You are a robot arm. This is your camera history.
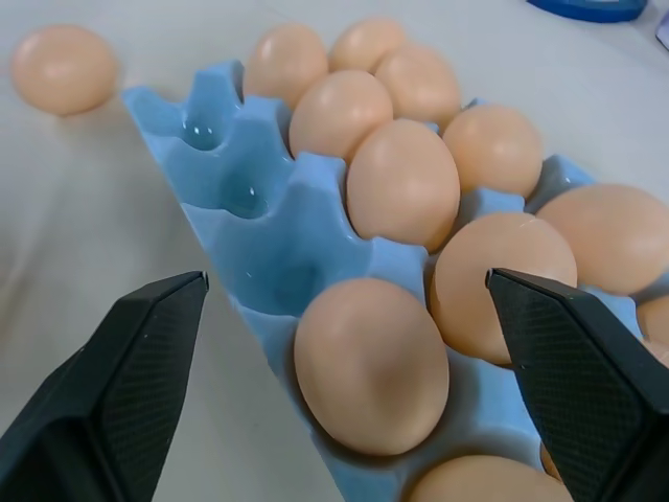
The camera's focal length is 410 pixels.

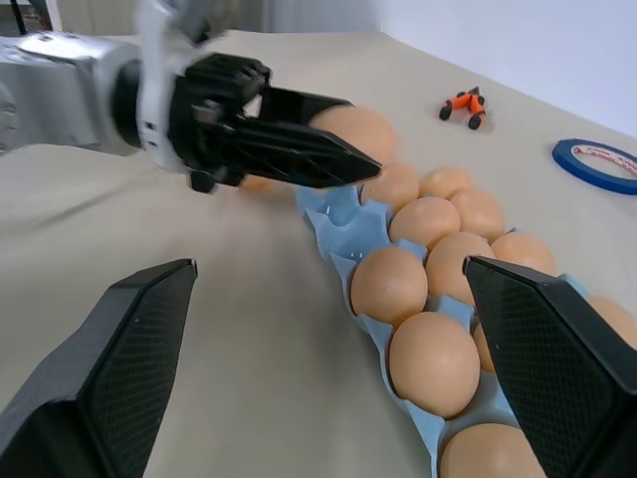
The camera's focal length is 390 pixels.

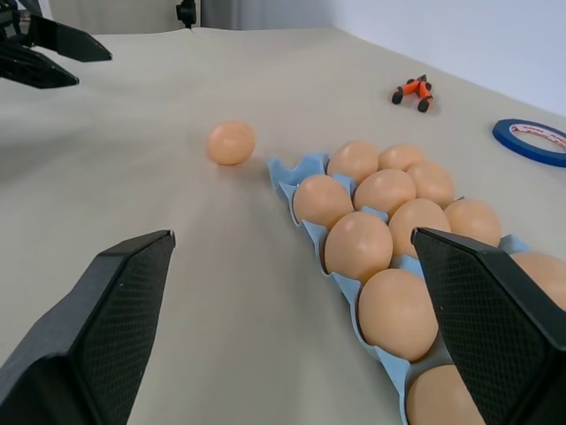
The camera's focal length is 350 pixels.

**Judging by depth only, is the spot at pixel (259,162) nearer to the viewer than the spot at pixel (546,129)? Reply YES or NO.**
YES.

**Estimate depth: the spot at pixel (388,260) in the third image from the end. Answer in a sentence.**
Seen from the camera, the spot at pixel (388,260) in the third image from the end lies at a depth of 0.132 metres.

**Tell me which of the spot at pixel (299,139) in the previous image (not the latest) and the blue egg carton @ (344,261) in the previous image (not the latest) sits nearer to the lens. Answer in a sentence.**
In the comparison between the spot at pixel (299,139) in the previous image (not the latest) and the blue egg carton @ (344,261) in the previous image (not the latest), the closer to the camera is the spot at pixel (299,139) in the previous image (not the latest).

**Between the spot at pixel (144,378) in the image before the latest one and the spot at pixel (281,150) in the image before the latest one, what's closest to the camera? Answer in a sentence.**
Out of the spot at pixel (144,378) in the image before the latest one and the spot at pixel (281,150) in the image before the latest one, closest to the camera is the spot at pixel (144,378) in the image before the latest one.

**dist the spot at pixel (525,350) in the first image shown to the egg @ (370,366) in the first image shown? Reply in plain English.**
Straight-line distance, the spot at pixel (525,350) in the first image shown to the egg @ (370,366) in the first image shown: 0.036 metres.

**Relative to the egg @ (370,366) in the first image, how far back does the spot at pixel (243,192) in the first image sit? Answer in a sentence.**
The distance from the camera to the spot at pixel (243,192) in the first image minus the distance to the egg @ (370,366) in the first image comes out to 0.077 metres.

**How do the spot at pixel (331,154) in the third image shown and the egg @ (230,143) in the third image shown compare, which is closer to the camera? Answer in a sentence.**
In the comparison between the spot at pixel (331,154) in the third image shown and the egg @ (230,143) in the third image shown, the closer to the camera is the egg @ (230,143) in the third image shown.

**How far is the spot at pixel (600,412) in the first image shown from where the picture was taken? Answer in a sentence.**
The spot at pixel (600,412) in the first image shown appears at a camera distance of 0.063 metres.

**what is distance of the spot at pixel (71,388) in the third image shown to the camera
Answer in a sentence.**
The spot at pixel (71,388) in the third image shown appears at a camera distance of 0.056 metres.

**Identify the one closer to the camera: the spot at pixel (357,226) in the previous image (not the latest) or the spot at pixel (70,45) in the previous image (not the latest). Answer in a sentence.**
The spot at pixel (357,226) in the previous image (not the latest) and the spot at pixel (70,45) in the previous image (not the latest) differ in depth, and the closer of them is the spot at pixel (70,45) in the previous image (not the latest).

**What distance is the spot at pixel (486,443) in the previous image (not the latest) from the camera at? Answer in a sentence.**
The range from the camera to the spot at pixel (486,443) in the previous image (not the latest) is 0.154 metres.

